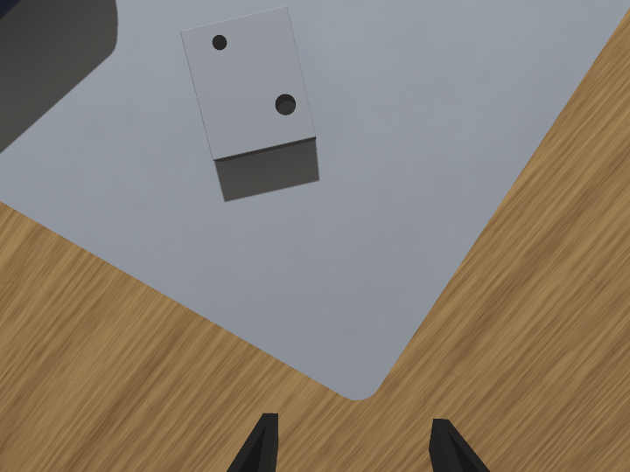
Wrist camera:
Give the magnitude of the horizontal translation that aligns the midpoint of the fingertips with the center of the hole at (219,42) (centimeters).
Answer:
15.0 centimetres
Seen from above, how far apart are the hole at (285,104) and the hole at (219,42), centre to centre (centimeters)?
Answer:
4.9 centimetres
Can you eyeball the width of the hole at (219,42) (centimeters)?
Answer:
0.8 centimetres
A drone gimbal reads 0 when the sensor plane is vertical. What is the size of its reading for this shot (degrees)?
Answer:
82 deg
